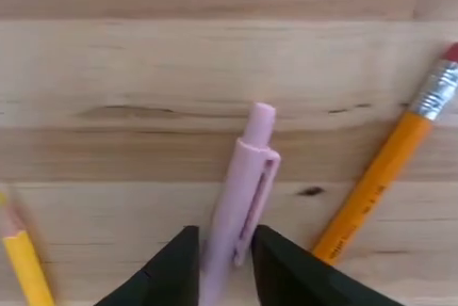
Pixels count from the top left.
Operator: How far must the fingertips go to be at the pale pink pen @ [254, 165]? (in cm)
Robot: I'd put it at 2.5 cm.
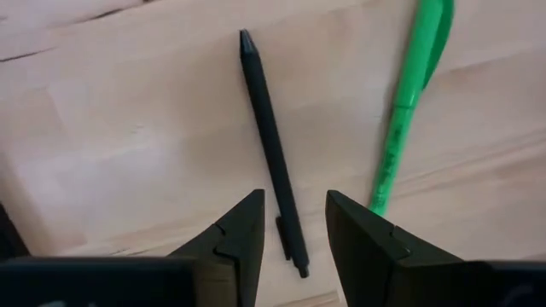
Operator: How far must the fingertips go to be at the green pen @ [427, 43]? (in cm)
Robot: I'd put it at 10.3 cm.
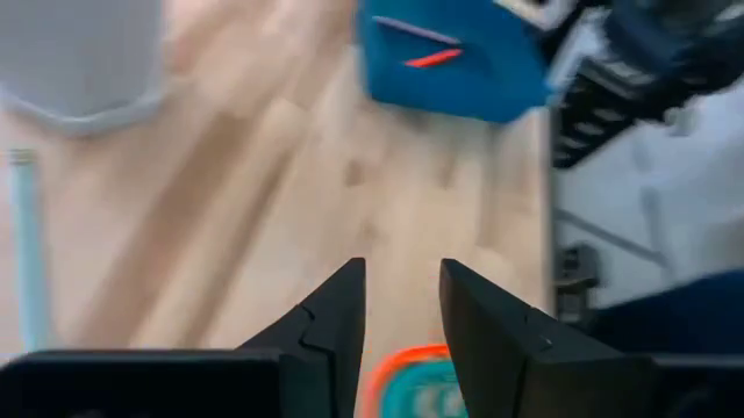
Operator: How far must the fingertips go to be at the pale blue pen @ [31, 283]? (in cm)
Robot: I'd put it at 29.0 cm.
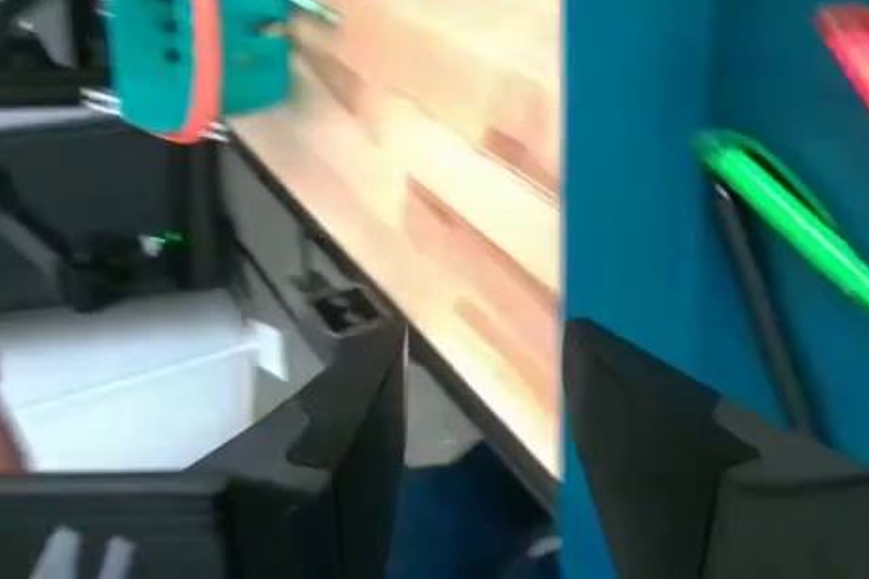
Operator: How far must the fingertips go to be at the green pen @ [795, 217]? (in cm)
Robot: I'd put it at 14.7 cm.
